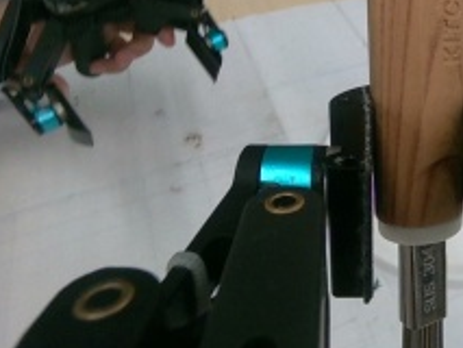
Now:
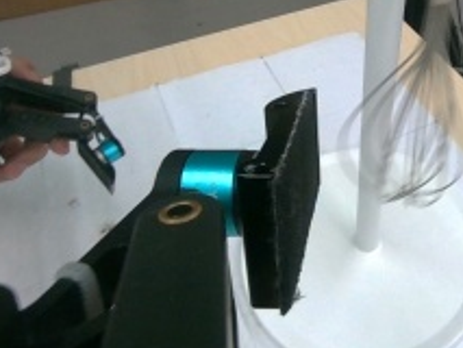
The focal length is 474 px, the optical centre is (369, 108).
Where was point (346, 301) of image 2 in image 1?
hidden
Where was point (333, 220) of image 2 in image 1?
hidden
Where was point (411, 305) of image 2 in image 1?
out of view
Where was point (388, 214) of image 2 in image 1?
hidden
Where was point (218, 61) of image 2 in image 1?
[290, 4]
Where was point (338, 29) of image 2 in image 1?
out of view
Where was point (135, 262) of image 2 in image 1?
on the gripper
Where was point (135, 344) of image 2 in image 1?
on the gripper
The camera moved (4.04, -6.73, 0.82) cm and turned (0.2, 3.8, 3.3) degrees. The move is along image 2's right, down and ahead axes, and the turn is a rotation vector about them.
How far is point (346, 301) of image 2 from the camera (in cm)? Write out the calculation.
Same point in image 1: hidden, so can't triangulate
Estimated depth ~ 36.5 cm
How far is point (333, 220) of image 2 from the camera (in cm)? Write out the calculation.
Same point in image 1: hidden, so can't triangulate
Estimated depth ~ 41.6 cm
